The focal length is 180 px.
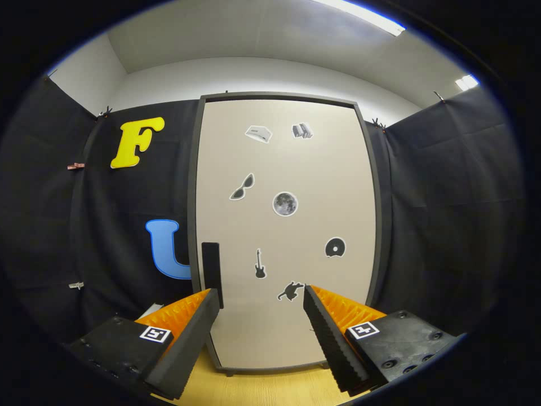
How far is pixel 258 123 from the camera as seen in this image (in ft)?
1.144

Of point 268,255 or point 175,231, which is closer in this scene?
point 268,255

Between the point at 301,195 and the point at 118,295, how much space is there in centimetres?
97.0

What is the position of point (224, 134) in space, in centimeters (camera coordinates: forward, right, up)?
(33.8, -9.1, 15.8)

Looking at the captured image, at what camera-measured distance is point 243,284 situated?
0.991 feet

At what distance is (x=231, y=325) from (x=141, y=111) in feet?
4.063

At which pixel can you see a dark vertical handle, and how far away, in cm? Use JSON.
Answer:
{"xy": [212, 272], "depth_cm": 29.9}

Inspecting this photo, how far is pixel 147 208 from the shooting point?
0.692 meters

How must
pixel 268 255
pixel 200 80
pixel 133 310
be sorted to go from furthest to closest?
pixel 200 80 > pixel 133 310 > pixel 268 255

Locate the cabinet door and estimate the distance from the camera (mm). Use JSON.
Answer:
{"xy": [283, 230], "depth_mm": 322}

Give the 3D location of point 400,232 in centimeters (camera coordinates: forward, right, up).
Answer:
(94.1, 82.7, -19.6)

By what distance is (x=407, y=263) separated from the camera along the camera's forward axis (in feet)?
2.838

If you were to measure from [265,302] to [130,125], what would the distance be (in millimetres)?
1146

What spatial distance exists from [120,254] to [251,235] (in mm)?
728

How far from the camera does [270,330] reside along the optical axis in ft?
0.965

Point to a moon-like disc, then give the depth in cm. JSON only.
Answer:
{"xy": [284, 203], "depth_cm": 32.9}

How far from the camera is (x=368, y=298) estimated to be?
1.067 feet

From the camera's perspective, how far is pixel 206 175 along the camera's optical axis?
1.060 ft

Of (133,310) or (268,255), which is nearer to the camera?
(268,255)

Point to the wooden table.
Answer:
(256, 388)

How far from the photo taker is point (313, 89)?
1.072 meters

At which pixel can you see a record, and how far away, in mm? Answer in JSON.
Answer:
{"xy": [335, 247], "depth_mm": 328}

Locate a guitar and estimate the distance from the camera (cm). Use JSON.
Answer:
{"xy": [258, 266], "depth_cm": 30.9}
